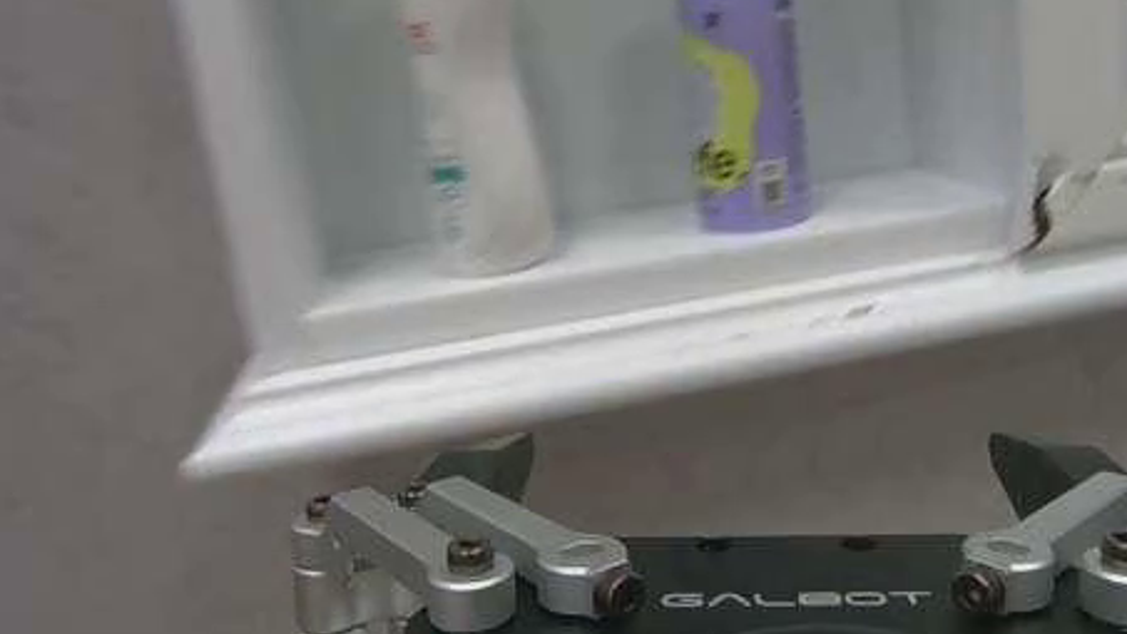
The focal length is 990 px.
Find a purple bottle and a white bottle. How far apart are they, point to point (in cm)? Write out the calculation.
Purple bottle: at (740, 75), depth ~ 38.3 cm
White bottle: at (466, 75), depth ~ 35.8 cm
Gap across the image ~ 10.0 cm
Depth gap = 38.3 - 35.8 = 2.5 cm
Distance = sqrt(gap across the image**2 + depth gap**2) = sqrt(10.0**2 + 2.5**2) = 10.3 cm
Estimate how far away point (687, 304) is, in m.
0.371
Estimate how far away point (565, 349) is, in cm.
35.5
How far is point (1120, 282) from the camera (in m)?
0.396
